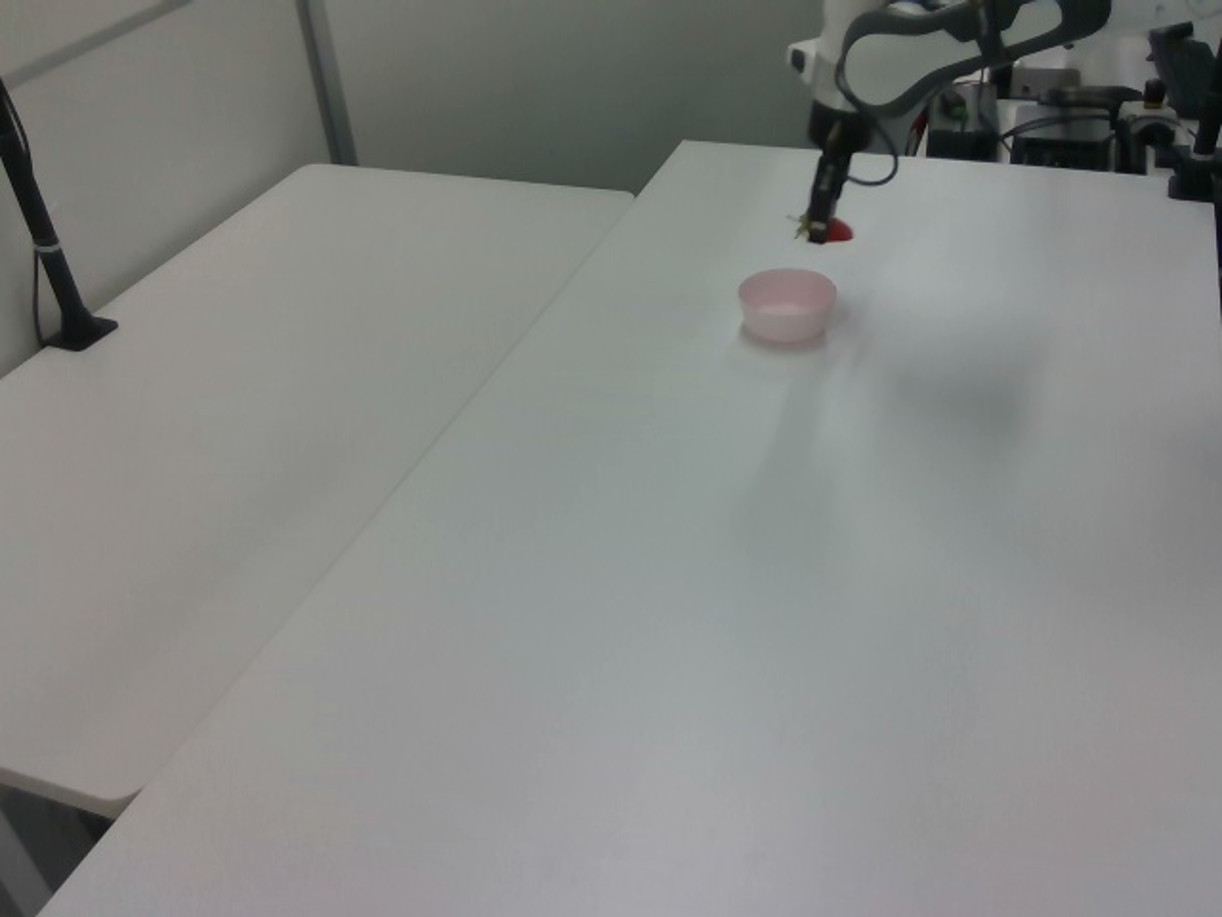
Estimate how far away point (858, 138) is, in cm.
128.2
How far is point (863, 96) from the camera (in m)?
1.121
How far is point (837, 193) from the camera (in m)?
1.339
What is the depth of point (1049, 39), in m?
1.004
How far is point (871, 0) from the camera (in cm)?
116.4
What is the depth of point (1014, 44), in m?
1.020
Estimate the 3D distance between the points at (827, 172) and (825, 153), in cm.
2.1
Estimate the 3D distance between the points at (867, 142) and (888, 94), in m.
0.194
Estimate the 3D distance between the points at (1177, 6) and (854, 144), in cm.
38.0
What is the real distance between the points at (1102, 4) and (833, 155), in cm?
36.7
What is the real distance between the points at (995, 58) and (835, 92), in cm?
23.3
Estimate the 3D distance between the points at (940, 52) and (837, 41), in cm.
17.8
